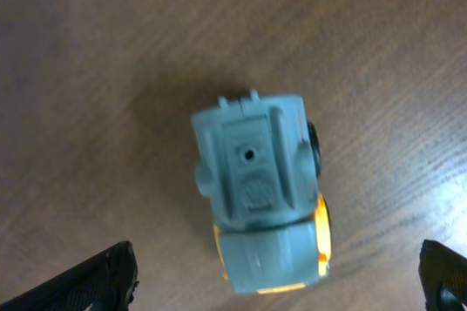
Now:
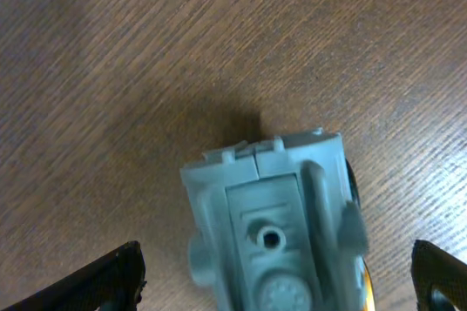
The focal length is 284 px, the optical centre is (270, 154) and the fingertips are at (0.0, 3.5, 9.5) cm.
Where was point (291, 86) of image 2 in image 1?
[274, 71]
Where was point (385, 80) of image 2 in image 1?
[346, 68]
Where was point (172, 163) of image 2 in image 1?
[182, 130]
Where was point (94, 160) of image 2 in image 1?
[121, 127]
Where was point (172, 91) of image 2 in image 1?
[183, 74]
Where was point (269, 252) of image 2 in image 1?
[248, 163]
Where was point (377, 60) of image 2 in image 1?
[340, 52]
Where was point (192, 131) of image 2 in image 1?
[198, 105]
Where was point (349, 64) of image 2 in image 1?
[319, 55]
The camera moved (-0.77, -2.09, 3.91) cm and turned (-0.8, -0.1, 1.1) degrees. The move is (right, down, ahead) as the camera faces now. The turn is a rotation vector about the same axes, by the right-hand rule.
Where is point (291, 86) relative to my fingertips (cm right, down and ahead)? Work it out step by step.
Match in image 1: (274, 71)
Lens distortion: small
Corrected for the turn = (274, 71) rotated by (0.8, 0.1, -1.1) degrees = (273, 67)
Shift in y = 67 - 86 = -19 px
Pixels from centre = 67 - 154 = -87 px
Depth = (focal length * move down - pixels from centre * move ahead) / shift = (284 * (-2.09) - (-87) * 3.91) / (-19) = (-593.56 - (-340.17)) / (-19) = -253.39 / (-19) = 13.3 cm
Right of the camera = (x - centre x) * depth / focal length = (291 - 270) * 13.3 / 284 = 1.0 cm
Down from the camera = (y - centre y) * depth / focal length = (86 - 154) * 13.3 / 284 = -3.2 cm
From the fingertips = (right, down, depth) - fingertips = (1.0, -3.2, 13.3) - (0.0, 3.5, 9.5) = (1.0, -6.7, 3.8) cm
Between the fingers? no
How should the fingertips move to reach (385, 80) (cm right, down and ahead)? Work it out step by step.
Match in image 1: (346, 68)
Lens distortion: small
Corrected for the turn = (346, 68) rotated by (0.8, 0.1, -1.1) degrees = (345, 62)
Shift in x = 345 - 385 = -40 px
Pixels from centre = 345 - 270 = 75 px
Depth = (focal length * move right - pixels from centre * move ahead) / shift = (284 * (-0.77) - 75 * 3.91) / (-40) = (-218.68 - 293.25) / (-40) = -511.93 / (-40) = 12.8 cm
Right of the camera = (x - centre x) * depth / focal length = (385 - 270) * 12.8 / 284 = 5.2 cm
Down from the camera = (y - centre y) * depth / focal length = (80 - 154) * 12.8 / 284 = -3.3 cm
From the fingertips = (right, down, depth) - fingertips = (5.2, -3.3, 12.8) - (0.0, 3.5, 9.5) = (5.2, -6.8, 3.3) cm
Between the fingers? no
